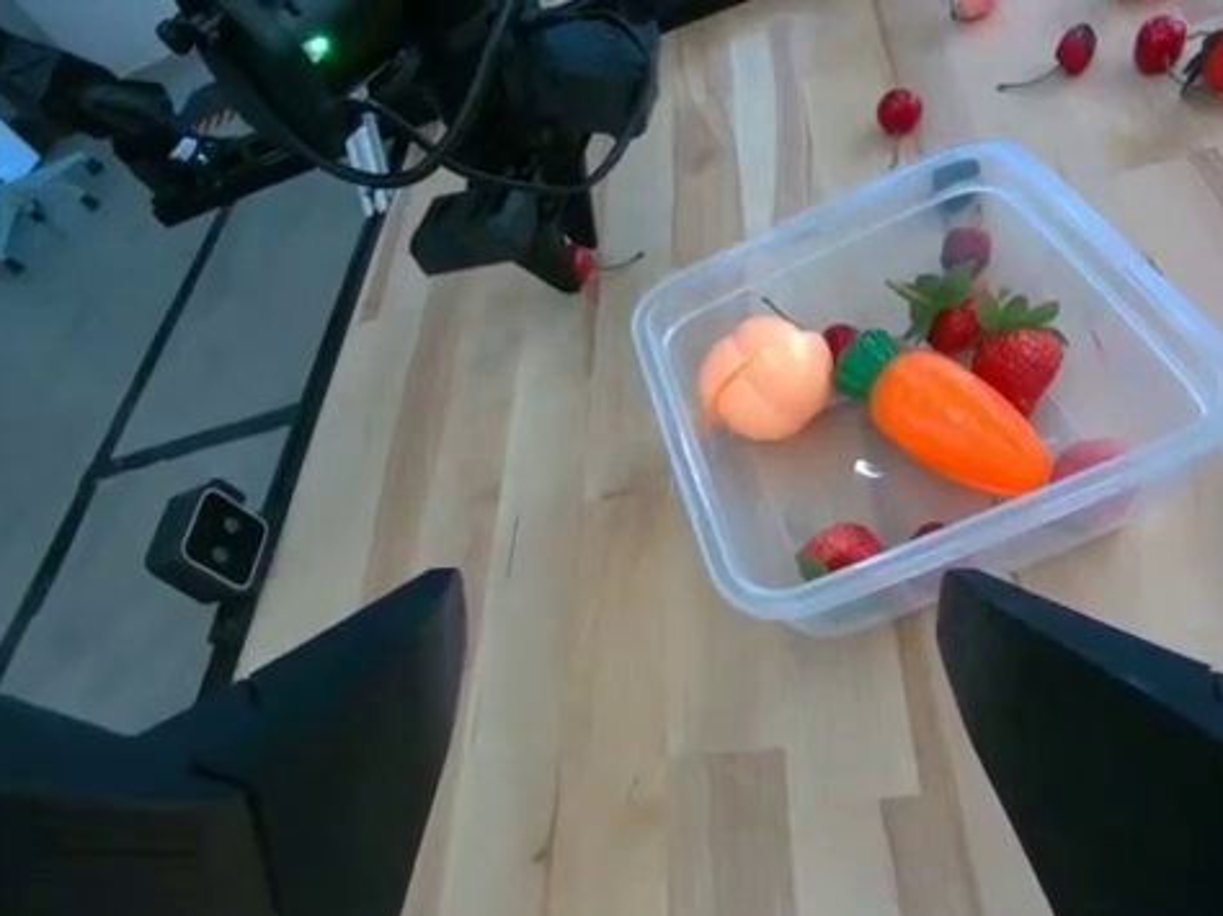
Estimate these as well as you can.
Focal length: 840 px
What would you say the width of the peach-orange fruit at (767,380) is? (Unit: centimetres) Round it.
5 centimetres
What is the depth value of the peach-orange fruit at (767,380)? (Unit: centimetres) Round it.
34 centimetres
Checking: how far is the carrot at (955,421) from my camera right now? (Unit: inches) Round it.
12 inches
